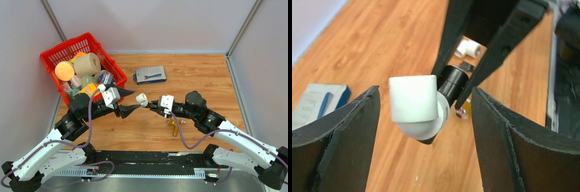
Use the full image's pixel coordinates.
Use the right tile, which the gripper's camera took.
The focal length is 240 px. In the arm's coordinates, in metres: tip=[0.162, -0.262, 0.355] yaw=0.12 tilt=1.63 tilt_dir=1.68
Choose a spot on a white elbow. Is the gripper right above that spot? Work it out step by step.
White elbow: at (412, 105)
Going straight down, the gripper lands at: (432, 110)
Error right in the image ~ -0.010 m
Error up in the image ~ -0.004 m
Image right, in the arm's axes = (cos(yaw), sin(yaw)) = (cos(0.12), sin(0.12)) = (0.993, 0.120)
Image up, in the arm's axes = (-sin(yaw), cos(yaw)) = (-0.120, 0.993)
Move = error right * image right + error up * image up = -0.010 * (0.993, 0.120) + (-0.004) * (-0.120, 0.993) = (-0.009, -0.005) m
Target = tip + move = (0.162, -0.262) + (-0.009, -0.005) = (0.153, -0.267) m
Length of the move = sqrt((-0.009)**2 + (-0.005)**2) = 0.010 m
Lined up (within 0.02 m)? 0.010 < 0.02, so yes
